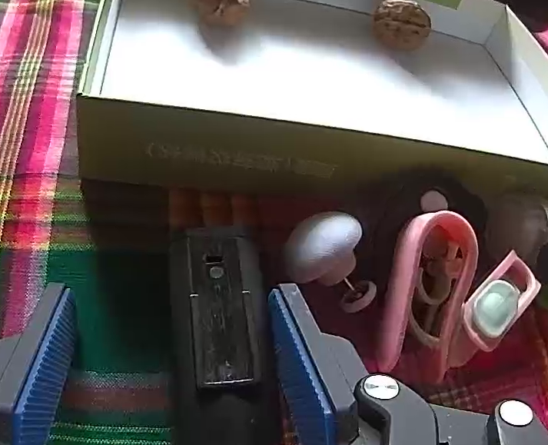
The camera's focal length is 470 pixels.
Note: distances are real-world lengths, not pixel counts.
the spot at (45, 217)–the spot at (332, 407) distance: 102 millimetres
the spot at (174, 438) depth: 105 millimetres
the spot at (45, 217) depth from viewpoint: 132 millimetres
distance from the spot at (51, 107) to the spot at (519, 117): 244 millimetres
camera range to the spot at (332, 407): 80 millimetres
